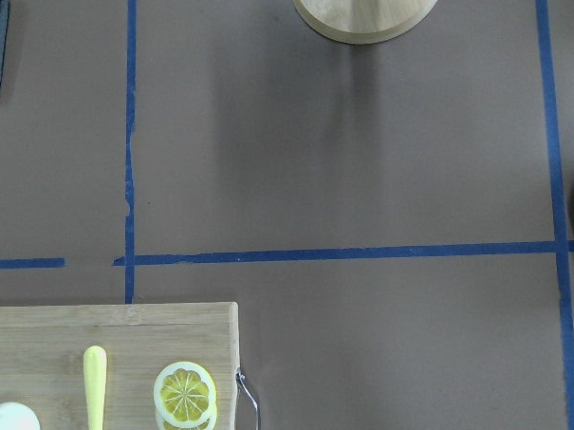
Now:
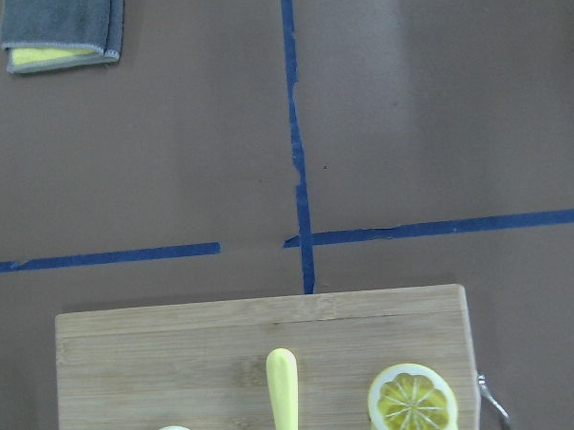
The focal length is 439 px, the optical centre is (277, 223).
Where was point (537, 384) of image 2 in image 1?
[285, 382]
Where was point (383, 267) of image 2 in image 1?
[184, 285]
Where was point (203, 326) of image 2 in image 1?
[41, 324]
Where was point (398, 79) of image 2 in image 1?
[208, 137]
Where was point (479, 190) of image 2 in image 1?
[258, 230]
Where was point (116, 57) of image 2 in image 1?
out of view
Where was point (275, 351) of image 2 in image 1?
[91, 348]
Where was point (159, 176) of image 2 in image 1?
[22, 200]
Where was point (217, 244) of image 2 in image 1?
[63, 259]
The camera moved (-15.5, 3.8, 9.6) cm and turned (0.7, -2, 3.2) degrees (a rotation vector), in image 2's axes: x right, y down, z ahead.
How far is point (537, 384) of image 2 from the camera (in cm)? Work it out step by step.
Match in image 1: (285, 382)
Lens distortion: small
Corrected for the turn = (285, 382) rotated by (-0.7, 2, -3.2) degrees = (309, 387)
Parallax in x = 309 - 537 = -228 px
Pixels from centre = 309 - 277 = 32 px
Depth = (focal length * move right - pixels from centre * move ahead) / parallax = (439 * (-15.5) - 32 * 9.6) / (-228) = (-6804.5 - 307.2) / (-228) = -7111.7 / (-228) = 31.2 cm
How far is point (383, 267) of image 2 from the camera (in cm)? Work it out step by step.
Match in image 1: (184, 285)
Lens distortion: small
Corrected for the turn = (184, 285) rotated by (-0.7, 2, -3.2) degrees = (203, 295)
Parallax in x = 203 - 383 = -180 px
Pixels from centre = 203 - 277 = -74 px
Depth = (focal length * move right - pixels from centre * move ahead) / parallax = (439 * (-15.5) - (-74) * 9.6) / (-180) = (-6804.5 - (-710.4)) / (-180) = -6094.1 / (-180) = 33.9 cm
